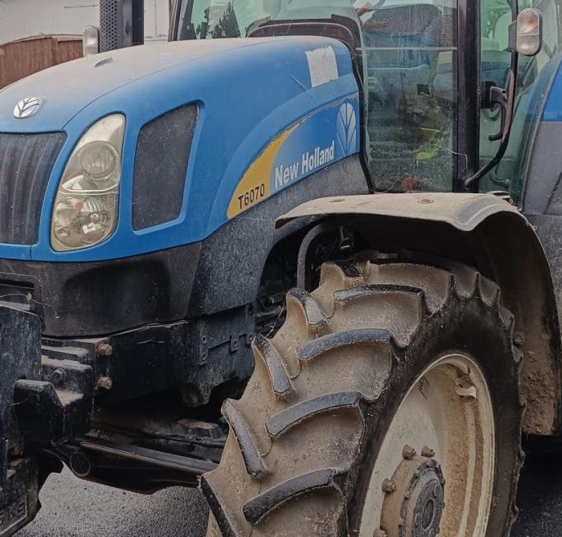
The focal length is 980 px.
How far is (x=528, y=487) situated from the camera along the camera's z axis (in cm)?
413

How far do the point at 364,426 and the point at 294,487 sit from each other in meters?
0.21

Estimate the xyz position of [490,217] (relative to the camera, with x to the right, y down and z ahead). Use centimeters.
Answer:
(60, -14, 284)

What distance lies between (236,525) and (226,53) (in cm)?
140

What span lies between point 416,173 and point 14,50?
17921 millimetres

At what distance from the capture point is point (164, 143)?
8.50 ft

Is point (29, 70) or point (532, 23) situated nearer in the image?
point (532, 23)

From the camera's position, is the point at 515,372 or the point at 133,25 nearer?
the point at 515,372

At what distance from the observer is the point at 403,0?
338 centimetres

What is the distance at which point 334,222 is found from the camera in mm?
2733

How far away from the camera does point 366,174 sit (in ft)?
11.0

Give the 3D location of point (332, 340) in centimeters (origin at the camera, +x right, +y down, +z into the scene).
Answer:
(12, 16, 224)

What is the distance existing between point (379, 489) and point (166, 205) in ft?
3.00

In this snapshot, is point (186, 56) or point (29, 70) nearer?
point (186, 56)

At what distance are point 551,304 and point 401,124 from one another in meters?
0.80

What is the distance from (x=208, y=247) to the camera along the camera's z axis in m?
2.70

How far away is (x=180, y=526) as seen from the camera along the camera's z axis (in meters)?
3.74

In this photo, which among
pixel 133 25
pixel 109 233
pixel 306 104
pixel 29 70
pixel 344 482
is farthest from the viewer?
pixel 29 70

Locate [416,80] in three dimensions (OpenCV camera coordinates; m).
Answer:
(0.46, -0.63, 3.36)

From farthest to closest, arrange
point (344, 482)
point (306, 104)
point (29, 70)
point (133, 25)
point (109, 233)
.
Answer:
1. point (29, 70)
2. point (133, 25)
3. point (306, 104)
4. point (109, 233)
5. point (344, 482)

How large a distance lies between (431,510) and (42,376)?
1.05 m

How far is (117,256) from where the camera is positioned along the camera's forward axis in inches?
99.5

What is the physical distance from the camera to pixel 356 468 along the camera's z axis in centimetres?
209
